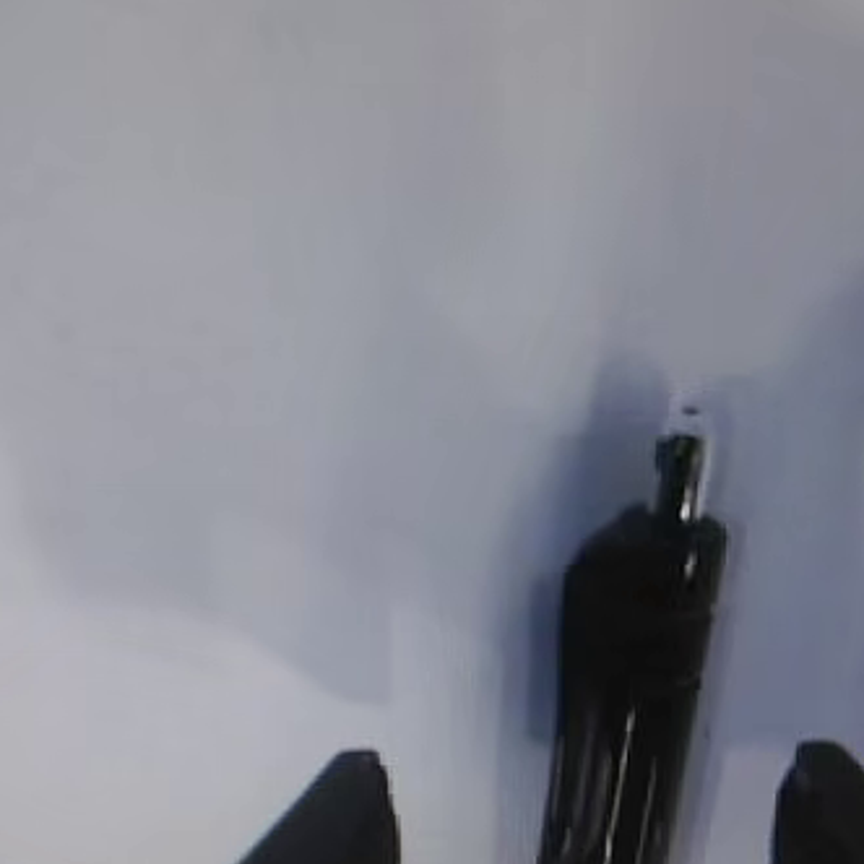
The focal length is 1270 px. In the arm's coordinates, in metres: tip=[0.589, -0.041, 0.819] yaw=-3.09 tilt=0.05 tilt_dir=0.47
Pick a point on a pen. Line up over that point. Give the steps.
Pen: at (641, 589)
Where the gripper would land: (581, 710)
Gap right in the picture ≈ 0.006 m
Gap up in the picture ≈ 0.013 m
Picture right, in the arm's axes = (cos(yaw), sin(yaw)) = (cos(-3.09), sin(-3.09)) = (-0.999, -0.052)
Picture up, in the arm's axes = (-sin(yaw), cos(yaw)) = (0.052, -0.999)
Move = gap right · picture right + gap up · picture up = 0.006 · (-0.999, -0.052) + 0.013 · (0.052, -0.999) = (-0.005, -0.013) m
Target = tip + move = (0.589, -0.041) + (-0.005, -0.013) = (0.584, -0.054) m
Distance to move = √((-0.005)² + (-0.013)²) = 0.014 m
Lined up before the move (within 0.02 m)? 0.014 < 0.02, so yes
